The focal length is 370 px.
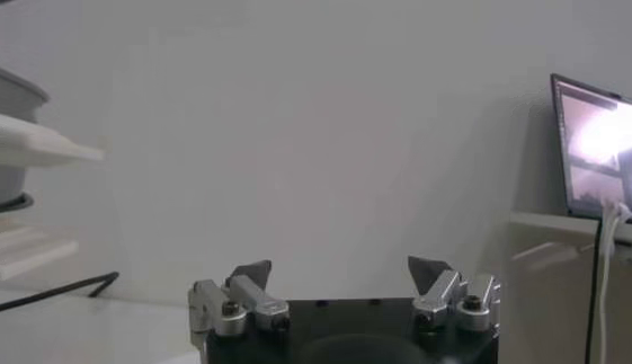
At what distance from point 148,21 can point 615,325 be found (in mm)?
782

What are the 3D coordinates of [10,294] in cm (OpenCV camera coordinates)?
(-36.3, 13.4, 45.2)

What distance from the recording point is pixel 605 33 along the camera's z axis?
0.710 m

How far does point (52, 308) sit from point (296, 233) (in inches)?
12.26

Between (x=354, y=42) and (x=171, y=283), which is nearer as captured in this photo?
(x=171, y=283)

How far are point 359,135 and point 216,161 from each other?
0.720ft

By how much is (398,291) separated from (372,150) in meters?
0.229

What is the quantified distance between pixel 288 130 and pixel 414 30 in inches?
10.66

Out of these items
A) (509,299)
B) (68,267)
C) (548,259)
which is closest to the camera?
(68,267)

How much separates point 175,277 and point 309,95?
1.070 ft

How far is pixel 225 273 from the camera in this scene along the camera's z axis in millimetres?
535

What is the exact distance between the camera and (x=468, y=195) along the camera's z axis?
0.622 meters

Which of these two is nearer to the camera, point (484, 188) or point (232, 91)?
point (232, 91)

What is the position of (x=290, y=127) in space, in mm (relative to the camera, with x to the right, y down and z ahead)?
(-38, -81, 560)

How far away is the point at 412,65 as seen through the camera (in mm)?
607

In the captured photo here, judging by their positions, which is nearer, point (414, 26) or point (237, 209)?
point (237, 209)

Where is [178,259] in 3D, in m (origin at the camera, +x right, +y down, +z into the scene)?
(-0.191, 0.108, 0.523)

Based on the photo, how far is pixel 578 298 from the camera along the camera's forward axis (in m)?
0.547

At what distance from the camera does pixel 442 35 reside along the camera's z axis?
62.2 centimetres

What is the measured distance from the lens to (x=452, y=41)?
626 millimetres

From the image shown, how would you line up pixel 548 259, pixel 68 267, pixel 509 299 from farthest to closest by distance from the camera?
1. pixel 509 299
2. pixel 548 259
3. pixel 68 267

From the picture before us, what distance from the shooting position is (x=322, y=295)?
0.562 metres

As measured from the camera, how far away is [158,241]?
0.518 m
